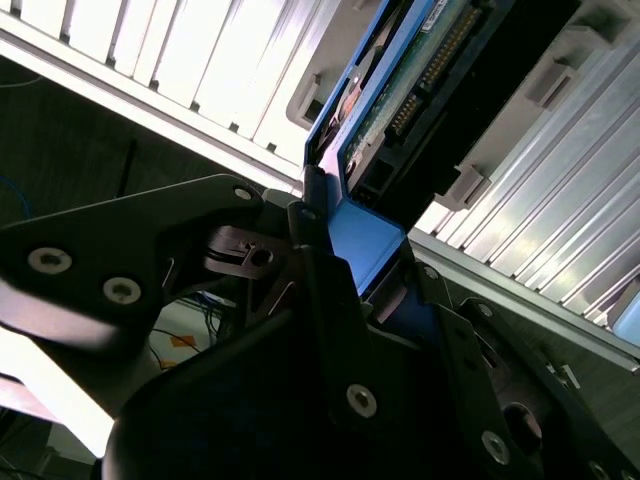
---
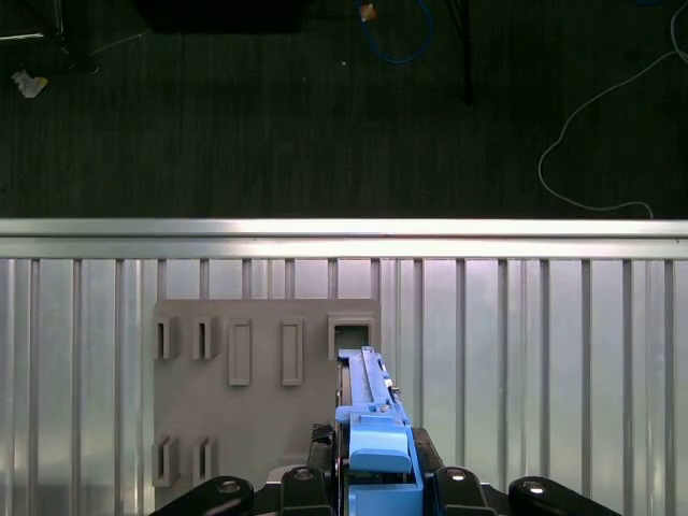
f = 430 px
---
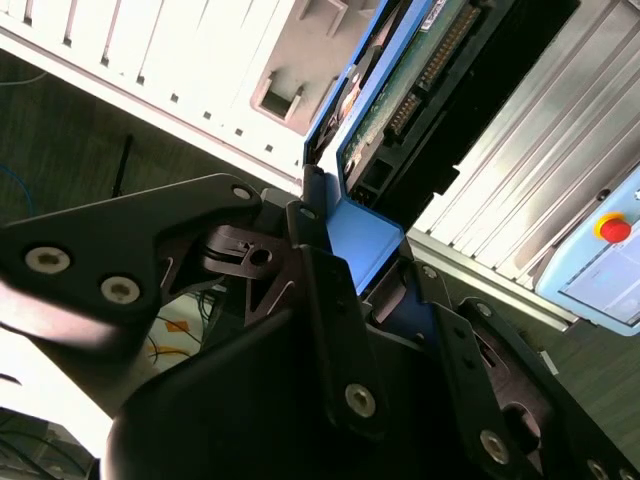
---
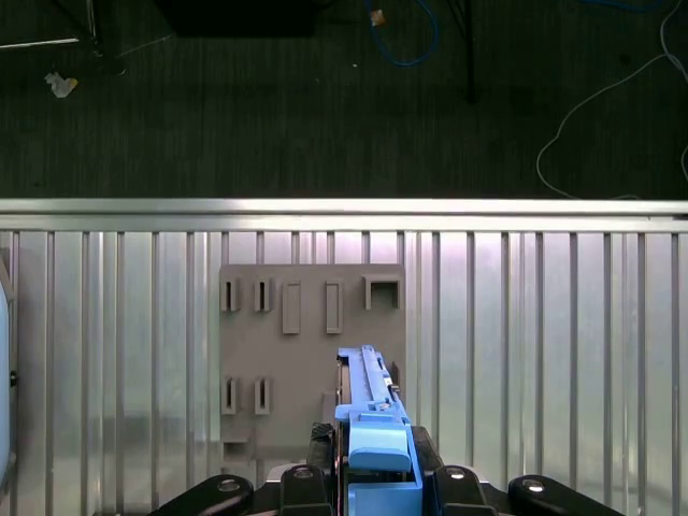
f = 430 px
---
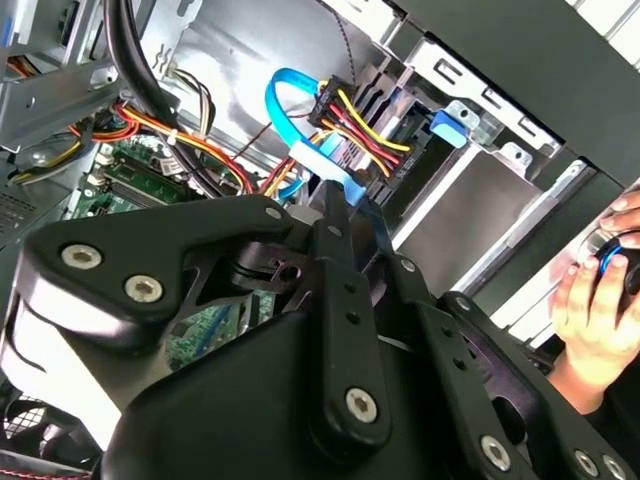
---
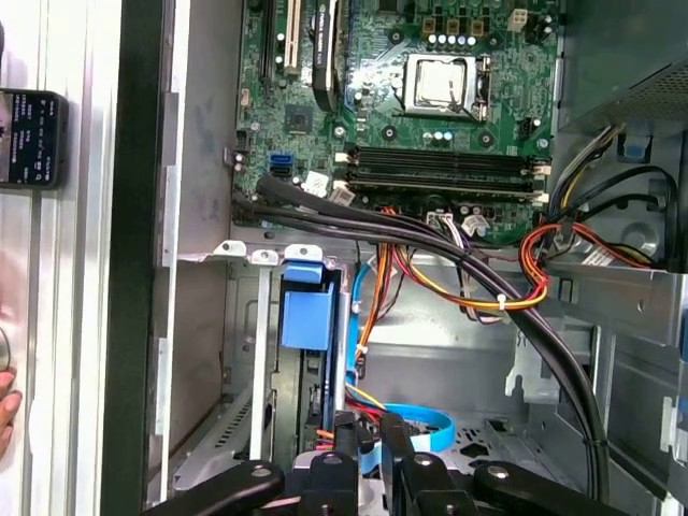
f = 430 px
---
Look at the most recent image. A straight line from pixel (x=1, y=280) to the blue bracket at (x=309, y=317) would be 12.8 in long.
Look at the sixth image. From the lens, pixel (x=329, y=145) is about 13.0 in away.
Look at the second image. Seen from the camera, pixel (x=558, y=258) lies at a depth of 15.7 in.
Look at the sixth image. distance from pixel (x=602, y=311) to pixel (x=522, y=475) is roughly 7.1 in
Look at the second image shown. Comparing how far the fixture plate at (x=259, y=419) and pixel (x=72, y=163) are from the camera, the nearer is the fixture plate at (x=259, y=419).
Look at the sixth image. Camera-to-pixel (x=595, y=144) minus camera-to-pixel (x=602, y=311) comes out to 2.7 in.
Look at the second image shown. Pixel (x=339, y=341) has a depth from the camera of 15.1 in.
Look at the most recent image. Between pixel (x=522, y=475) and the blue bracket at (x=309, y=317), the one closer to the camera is pixel (x=522, y=475).
